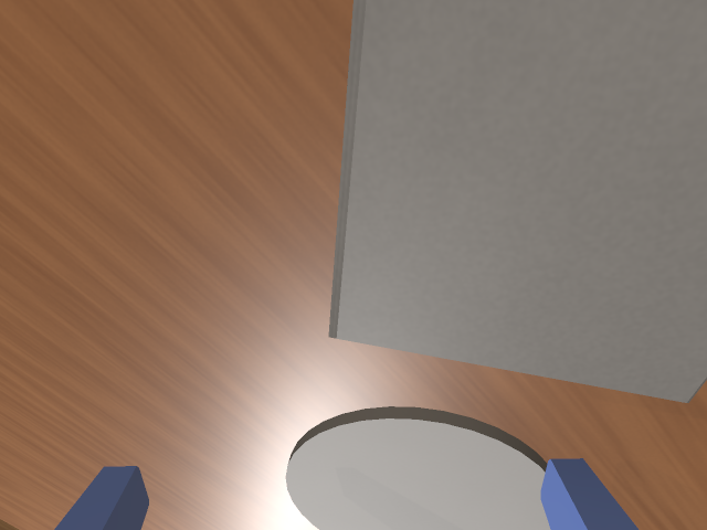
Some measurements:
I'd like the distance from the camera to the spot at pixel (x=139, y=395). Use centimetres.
15.6
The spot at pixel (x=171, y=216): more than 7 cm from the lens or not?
yes
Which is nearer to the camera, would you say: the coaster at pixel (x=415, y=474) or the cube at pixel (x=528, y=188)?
cube
